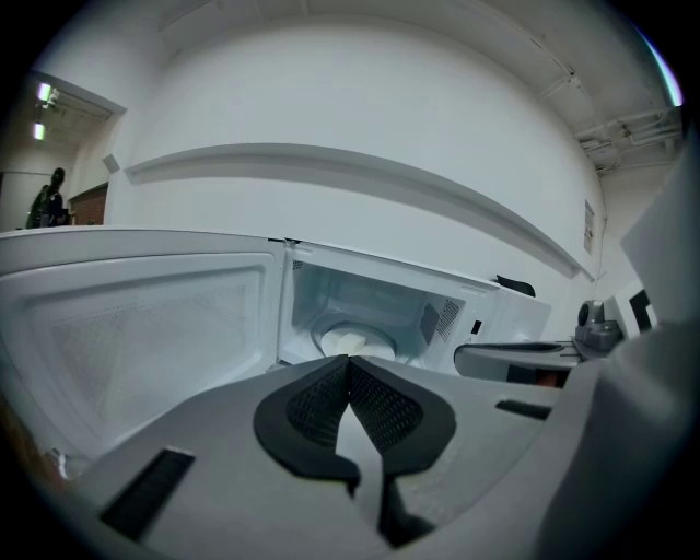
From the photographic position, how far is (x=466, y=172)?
728 mm

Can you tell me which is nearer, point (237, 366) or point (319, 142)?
point (237, 366)

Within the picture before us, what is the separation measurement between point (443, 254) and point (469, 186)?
441 mm

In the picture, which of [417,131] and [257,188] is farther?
[257,188]

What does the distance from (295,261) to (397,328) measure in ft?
1.179

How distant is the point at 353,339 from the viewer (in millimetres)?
330

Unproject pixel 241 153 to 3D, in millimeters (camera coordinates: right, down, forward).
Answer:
(-691, -797, 796)

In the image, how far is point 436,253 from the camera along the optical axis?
3.211ft

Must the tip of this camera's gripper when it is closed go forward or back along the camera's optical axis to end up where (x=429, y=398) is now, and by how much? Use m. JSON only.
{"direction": "back", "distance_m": 0.054}

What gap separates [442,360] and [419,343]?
13.7 centimetres

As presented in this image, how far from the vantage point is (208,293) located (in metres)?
0.146

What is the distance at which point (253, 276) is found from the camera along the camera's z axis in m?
0.205

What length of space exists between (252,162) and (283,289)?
1102 mm

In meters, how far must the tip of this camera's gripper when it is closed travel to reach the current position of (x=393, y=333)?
0.378

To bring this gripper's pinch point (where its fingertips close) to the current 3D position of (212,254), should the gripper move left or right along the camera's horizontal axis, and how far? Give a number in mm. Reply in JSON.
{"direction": "left", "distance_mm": 144}

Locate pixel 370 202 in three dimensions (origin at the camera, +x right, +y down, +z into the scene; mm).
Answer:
(123, -446, 925)

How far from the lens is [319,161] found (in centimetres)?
86.9

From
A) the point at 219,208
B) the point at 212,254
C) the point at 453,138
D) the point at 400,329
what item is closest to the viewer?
the point at 212,254

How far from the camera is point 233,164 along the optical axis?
2.797 feet

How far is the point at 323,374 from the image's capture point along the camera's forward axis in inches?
3.19

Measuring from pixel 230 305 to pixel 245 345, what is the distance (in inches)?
3.05

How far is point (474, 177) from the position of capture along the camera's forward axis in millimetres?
733

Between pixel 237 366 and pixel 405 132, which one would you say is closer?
pixel 237 366

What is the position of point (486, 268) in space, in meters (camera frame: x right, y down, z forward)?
(0.975, -0.069, 0.985)

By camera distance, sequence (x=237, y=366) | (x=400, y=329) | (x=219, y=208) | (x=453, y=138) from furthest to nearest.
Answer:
(x=219, y=208) > (x=453, y=138) > (x=400, y=329) > (x=237, y=366)

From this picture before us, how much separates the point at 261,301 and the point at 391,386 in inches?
8.64

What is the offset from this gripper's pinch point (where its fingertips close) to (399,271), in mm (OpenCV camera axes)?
(63, -62, 116)
